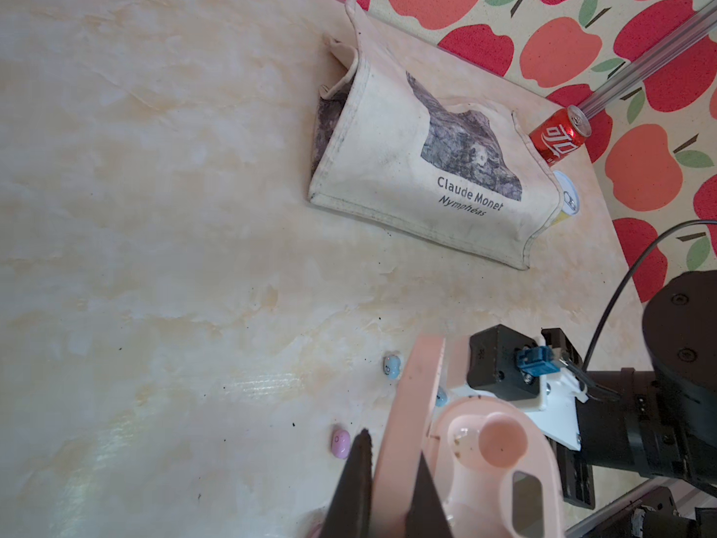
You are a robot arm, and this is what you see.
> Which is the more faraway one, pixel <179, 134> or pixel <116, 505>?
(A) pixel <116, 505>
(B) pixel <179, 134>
(B)
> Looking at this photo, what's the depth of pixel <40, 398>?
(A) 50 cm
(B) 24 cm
(B)
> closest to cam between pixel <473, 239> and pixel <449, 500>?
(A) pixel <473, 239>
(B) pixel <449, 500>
(B)
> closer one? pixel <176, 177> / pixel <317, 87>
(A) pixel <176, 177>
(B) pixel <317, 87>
(A)
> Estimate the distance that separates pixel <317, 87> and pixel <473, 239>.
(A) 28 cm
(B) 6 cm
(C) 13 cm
(A)
